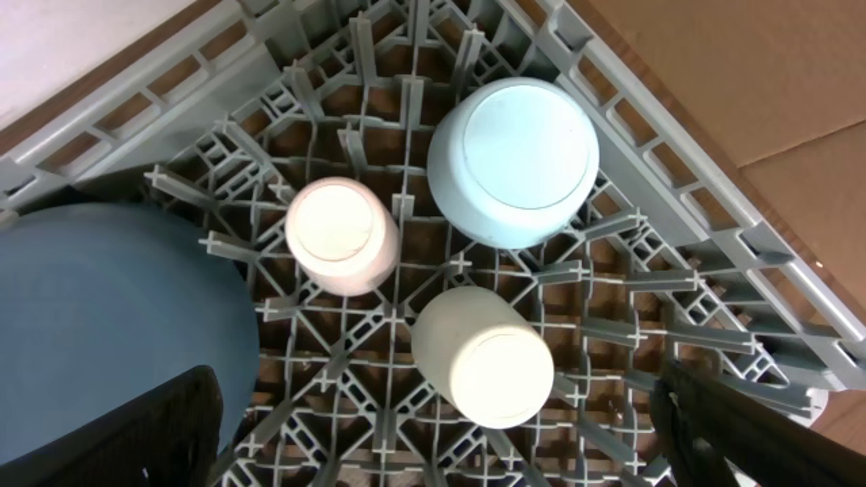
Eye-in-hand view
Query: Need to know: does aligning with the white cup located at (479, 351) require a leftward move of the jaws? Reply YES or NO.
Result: NO
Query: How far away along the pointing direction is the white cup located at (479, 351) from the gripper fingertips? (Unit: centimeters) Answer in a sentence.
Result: Ignoring sideways offset, the white cup located at (479, 351) is ahead of the fingertips along the approach axis by 11.1cm.
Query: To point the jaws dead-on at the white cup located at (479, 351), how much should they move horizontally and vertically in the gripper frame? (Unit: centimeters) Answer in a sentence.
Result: To line the gripper up with the white cup located at (479, 351) in its own frame, it should move 2.5cm right and 7.4cm down.
